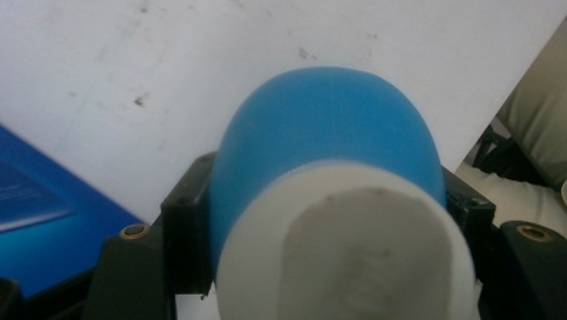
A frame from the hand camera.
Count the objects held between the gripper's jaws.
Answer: One object
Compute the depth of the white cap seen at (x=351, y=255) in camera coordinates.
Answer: 2.3 inches
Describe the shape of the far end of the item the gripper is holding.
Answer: Rounded, like a dome
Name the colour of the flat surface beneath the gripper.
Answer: The surface is white with some dark marks.
